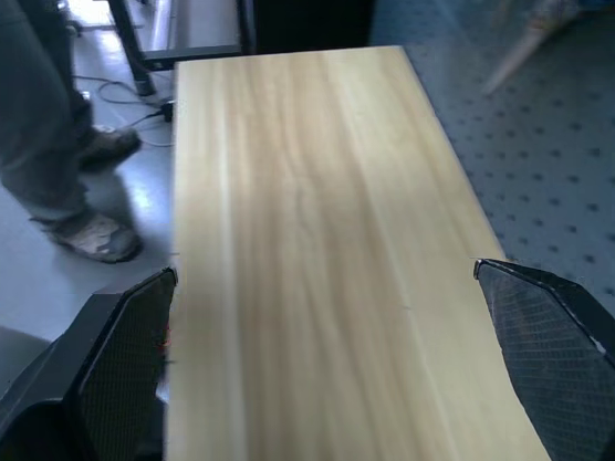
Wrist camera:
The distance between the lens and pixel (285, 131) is 48.8 centimetres.
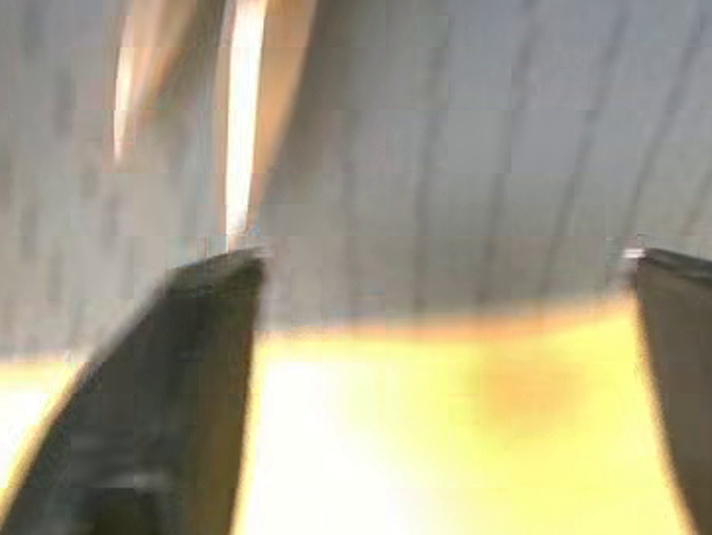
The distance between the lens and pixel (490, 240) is 25.8 centimetres.
